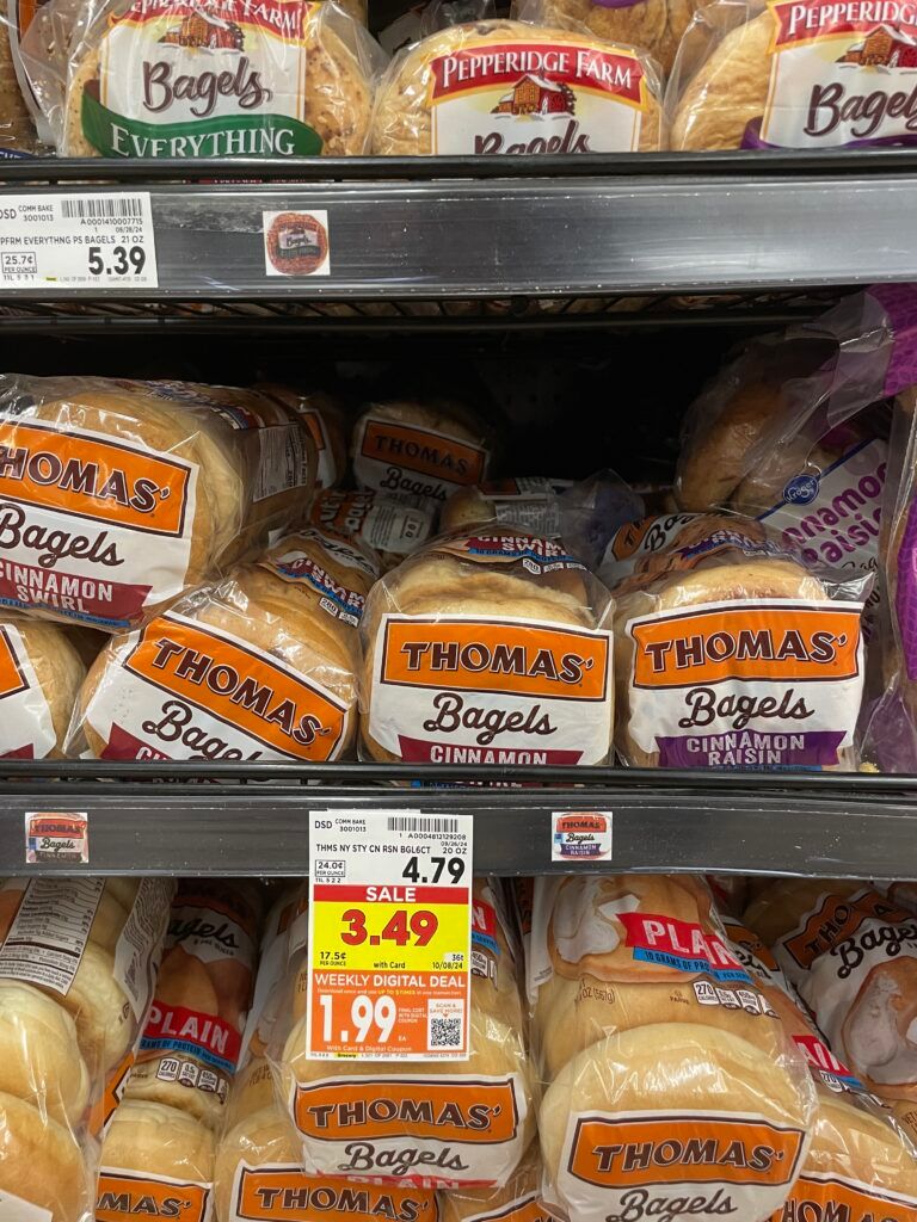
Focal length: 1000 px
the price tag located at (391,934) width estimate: 67 millimeters
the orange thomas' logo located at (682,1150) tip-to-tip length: 97 millimeters
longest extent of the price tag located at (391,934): 103 millimeters
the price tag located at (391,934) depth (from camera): 424 millimeters
